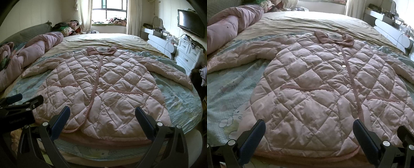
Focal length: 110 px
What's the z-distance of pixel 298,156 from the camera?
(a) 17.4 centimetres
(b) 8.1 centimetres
(a)
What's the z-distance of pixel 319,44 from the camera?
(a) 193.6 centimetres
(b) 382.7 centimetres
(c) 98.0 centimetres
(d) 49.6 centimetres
(d)
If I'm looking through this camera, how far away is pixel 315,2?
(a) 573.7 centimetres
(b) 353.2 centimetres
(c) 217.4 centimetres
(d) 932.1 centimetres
(c)
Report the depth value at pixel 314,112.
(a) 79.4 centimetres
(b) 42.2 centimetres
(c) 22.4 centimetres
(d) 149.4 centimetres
(c)
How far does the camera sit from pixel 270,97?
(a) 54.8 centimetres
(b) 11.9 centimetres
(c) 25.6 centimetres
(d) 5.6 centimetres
(c)
